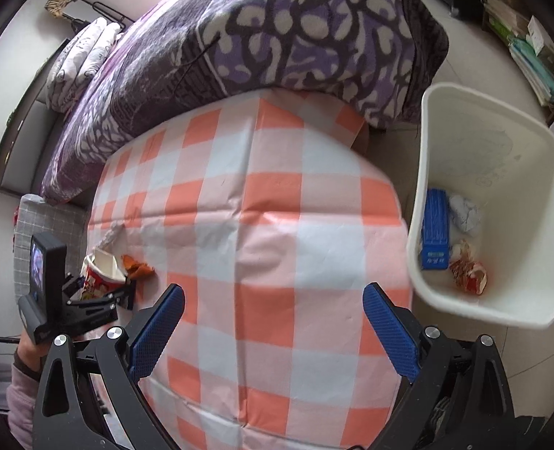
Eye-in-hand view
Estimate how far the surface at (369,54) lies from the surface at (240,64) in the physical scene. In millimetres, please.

165 mm

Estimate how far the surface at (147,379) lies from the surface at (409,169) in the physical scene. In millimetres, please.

603 mm

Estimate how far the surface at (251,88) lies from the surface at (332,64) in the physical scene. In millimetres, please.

117 mm

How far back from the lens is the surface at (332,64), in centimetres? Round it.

21 cm

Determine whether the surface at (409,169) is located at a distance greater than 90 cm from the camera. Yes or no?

no

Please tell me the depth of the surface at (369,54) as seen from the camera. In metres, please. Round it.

0.18 m

